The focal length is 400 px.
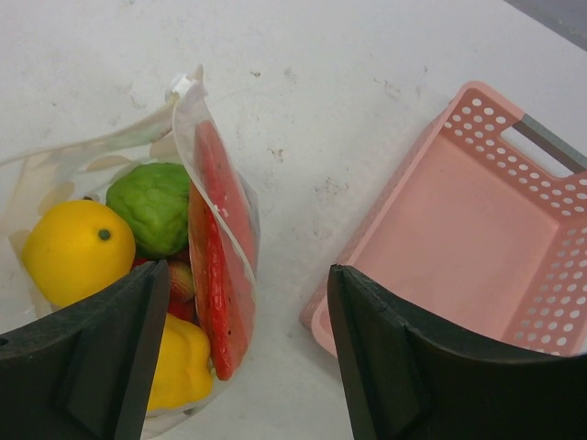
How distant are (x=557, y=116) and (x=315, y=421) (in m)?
0.461

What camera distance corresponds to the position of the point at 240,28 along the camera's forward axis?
447 millimetres

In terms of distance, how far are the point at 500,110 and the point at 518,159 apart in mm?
65

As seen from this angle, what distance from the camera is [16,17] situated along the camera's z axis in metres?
0.390

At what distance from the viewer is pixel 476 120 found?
42.9 cm

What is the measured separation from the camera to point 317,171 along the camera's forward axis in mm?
433

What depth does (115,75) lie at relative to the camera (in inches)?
15.86

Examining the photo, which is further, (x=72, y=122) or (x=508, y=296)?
(x=508, y=296)

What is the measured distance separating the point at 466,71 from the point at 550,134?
144 millimetres

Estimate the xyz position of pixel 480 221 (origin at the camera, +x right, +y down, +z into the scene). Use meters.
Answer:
(0.206, 0.002, 0.462)

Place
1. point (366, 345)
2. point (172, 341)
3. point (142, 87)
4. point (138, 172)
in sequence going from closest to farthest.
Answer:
point (366, 345)
point (172, 341)
point (138, 172)
point (142, 87)

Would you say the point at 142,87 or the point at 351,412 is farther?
the point at 142,87

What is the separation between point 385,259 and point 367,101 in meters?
0.181

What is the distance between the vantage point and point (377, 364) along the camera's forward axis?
0.094 m

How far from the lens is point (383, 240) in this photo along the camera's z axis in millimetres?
433

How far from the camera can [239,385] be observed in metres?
0.372

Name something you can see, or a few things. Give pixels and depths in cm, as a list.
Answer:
- lemon (78, 250): 21.2 cm
- green round fruit (154, 206): 26.7 cm

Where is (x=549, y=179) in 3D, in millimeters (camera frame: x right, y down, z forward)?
(266, -43, 439)
